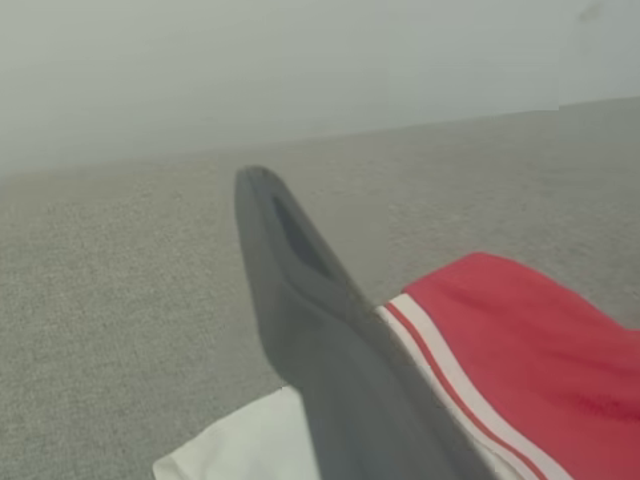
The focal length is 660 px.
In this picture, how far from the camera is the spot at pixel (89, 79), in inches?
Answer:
Approx. 22.4in
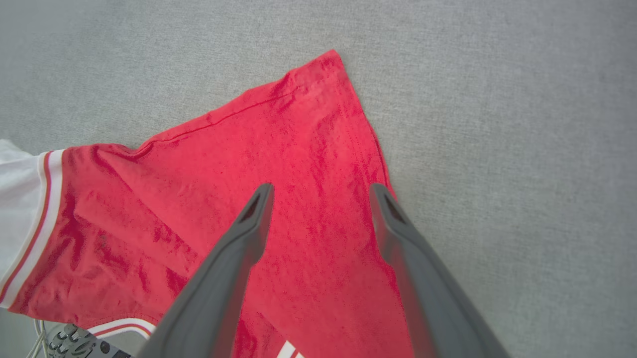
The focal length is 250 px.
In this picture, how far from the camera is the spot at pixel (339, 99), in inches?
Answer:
Approx. 8.3in
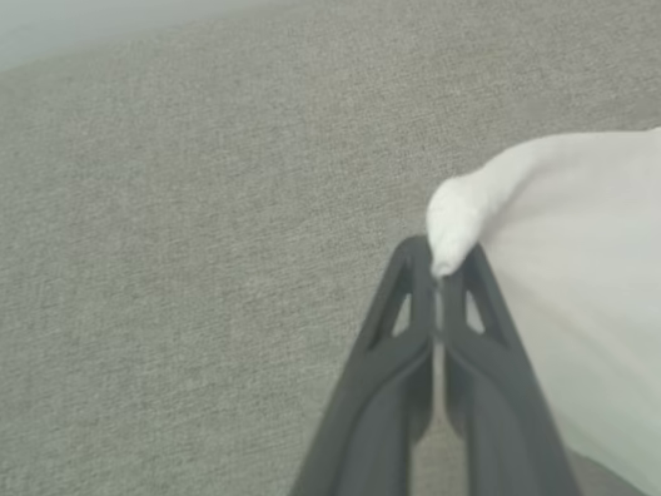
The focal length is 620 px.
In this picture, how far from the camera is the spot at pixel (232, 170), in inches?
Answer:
Approx. 11.5in
